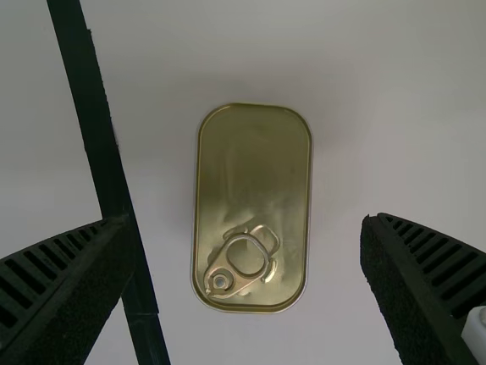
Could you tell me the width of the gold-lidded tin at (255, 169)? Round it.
2 inches
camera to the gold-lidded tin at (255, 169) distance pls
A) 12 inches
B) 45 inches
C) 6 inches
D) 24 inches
C) 6 inches
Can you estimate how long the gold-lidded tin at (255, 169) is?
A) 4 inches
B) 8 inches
A) 4 inches
